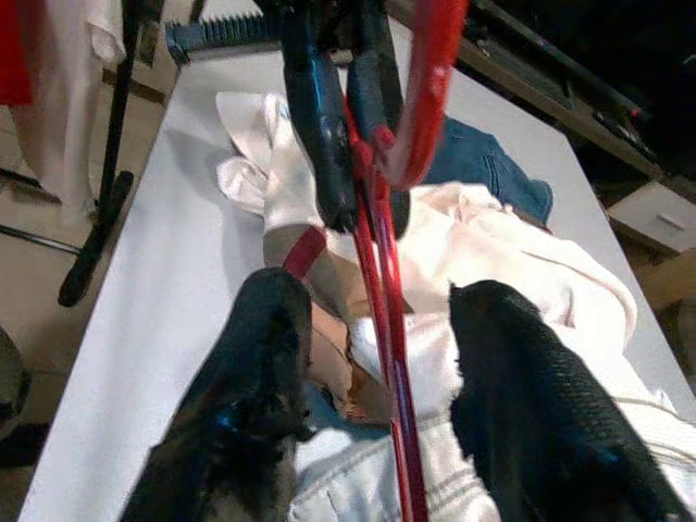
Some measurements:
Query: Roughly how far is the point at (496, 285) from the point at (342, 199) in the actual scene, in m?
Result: 0.048
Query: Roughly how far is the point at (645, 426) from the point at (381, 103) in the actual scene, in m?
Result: 0.292
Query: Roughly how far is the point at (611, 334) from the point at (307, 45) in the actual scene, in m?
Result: 0.307
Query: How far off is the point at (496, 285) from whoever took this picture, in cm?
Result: 9.3
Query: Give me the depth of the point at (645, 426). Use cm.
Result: 28.7
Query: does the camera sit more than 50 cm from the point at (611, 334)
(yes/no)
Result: no
